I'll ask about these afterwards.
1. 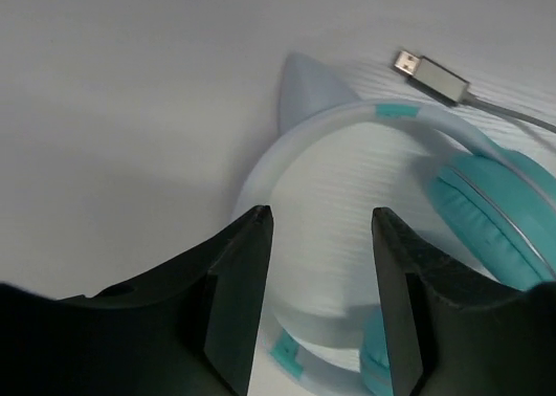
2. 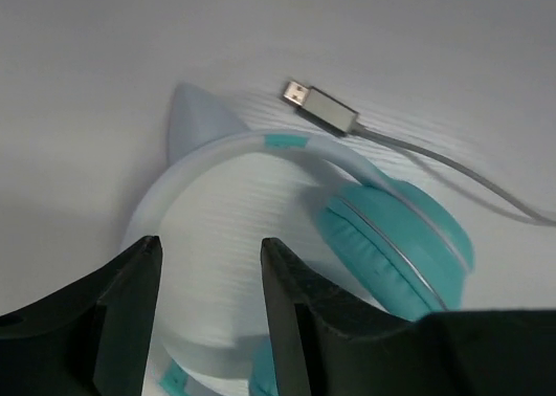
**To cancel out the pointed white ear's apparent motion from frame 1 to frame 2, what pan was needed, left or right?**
left

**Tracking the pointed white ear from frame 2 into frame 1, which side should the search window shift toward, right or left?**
right

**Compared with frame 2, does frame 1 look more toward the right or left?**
left

